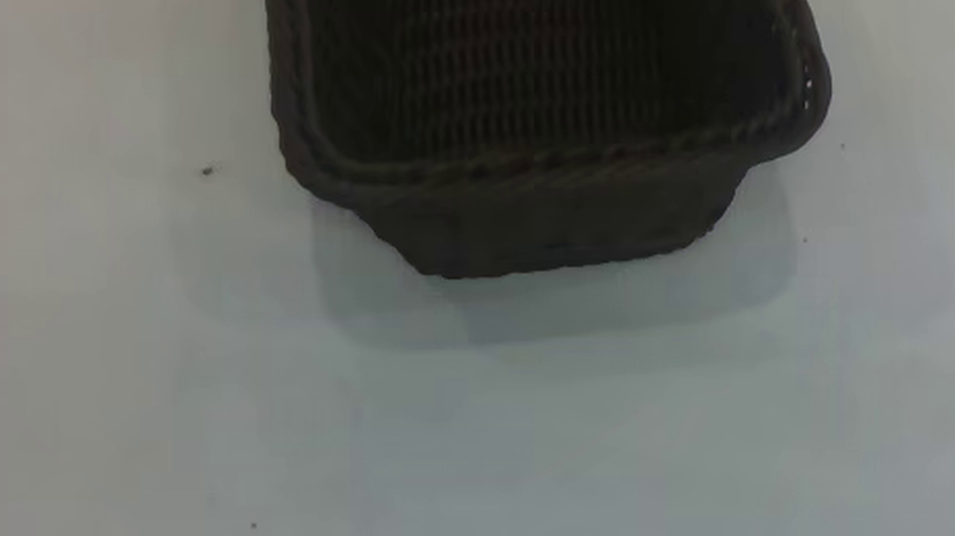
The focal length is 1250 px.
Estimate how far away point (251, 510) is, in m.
0.466
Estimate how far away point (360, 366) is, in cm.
49.8
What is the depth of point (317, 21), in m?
0.464
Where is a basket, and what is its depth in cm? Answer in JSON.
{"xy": [537, 74], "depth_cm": 55.7}
